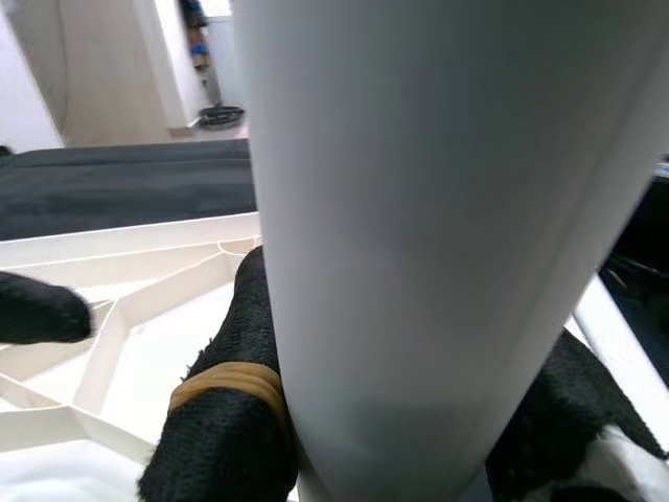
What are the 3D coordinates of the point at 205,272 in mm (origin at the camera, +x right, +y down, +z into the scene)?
(-122, 24, 377)

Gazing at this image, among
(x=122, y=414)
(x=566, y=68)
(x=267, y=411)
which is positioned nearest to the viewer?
(x=566, y=68)

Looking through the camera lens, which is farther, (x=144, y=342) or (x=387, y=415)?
(x=144, y=342)

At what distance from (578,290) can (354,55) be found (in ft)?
0.144

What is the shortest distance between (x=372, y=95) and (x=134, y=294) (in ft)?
1.140

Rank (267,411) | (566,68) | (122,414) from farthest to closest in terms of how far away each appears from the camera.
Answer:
(122,414) → (267,411) → (566,68)

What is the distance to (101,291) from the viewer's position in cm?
37.1

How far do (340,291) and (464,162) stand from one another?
2.2 centimetres

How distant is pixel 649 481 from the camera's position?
0.056 metres

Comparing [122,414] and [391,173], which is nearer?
[391,173]

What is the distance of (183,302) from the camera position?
358 millimetres

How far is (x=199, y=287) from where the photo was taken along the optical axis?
1.211ft

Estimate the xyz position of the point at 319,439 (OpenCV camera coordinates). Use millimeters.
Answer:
(-3, 28, 61)

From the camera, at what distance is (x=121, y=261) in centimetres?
39.5

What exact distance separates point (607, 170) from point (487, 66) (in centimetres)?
1.9

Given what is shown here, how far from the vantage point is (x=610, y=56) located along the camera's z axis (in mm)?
39

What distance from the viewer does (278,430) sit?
0.061 meters

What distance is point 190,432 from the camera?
60 millimetres

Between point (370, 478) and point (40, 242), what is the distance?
470 mm

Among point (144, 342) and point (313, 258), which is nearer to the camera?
point (313, 258)

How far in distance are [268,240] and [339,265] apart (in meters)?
0.013

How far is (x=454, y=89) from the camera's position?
0.131ft

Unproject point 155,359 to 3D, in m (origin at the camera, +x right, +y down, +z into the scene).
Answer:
(-0.136, 0.083, 0.305)
